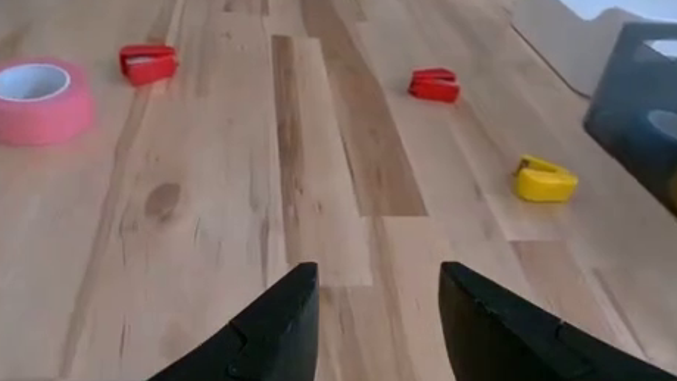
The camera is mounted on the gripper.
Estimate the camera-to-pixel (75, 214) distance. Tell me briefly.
From the lens, pixel (75, 214) is about 24.7 centimetres away.
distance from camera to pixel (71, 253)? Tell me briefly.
Pixel (71, 253) sits 22.9 centimetres from the camera.
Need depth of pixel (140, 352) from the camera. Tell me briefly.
The distance from the camera to pixel (140, 352) is 19.8 centimetres.
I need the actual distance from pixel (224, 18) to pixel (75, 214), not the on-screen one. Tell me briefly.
Pixel (224, 18) and pixel (75, 214) are 26.5 centimetres apart.
